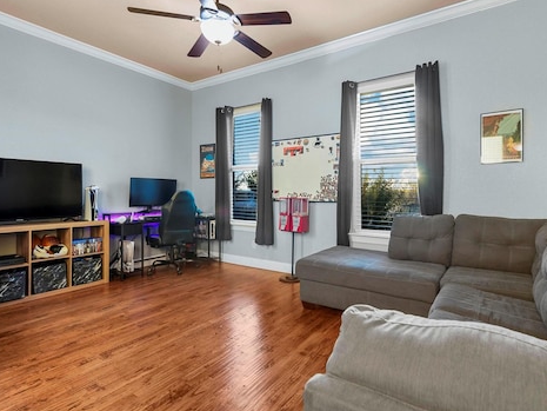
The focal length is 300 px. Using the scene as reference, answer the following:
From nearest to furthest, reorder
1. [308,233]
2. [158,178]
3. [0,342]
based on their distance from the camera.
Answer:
[0,342] < [308,233] < [158,178]

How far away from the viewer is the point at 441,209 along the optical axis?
9.30ft

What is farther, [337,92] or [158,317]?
[337,92]

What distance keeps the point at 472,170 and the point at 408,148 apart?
0.68m

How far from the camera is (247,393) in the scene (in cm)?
173

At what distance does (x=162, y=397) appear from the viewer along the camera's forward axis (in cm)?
175

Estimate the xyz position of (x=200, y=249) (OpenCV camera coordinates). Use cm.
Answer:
(-115, 70, 511)

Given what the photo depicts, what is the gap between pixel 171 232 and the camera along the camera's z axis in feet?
13.5

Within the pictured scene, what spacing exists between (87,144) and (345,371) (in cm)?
444

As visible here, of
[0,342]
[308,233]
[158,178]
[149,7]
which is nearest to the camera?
[0,342]

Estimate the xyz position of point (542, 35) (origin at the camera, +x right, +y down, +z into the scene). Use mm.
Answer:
(2370, -1488, 2308)

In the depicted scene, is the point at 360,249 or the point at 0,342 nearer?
the point at 0,342

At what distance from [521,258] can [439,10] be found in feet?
8.14

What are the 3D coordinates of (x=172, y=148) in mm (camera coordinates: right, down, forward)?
(-1587, -917, 5042)

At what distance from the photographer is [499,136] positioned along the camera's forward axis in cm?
253

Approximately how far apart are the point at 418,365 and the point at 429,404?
0.06 metres

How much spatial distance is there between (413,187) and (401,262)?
0.93m

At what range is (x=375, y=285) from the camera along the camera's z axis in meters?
2.37

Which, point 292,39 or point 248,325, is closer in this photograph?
point 248,325

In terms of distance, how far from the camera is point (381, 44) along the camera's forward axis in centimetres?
322

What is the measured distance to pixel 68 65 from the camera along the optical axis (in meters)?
3.93

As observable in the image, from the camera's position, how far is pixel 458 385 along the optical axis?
48cm

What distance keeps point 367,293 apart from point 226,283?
1.90m
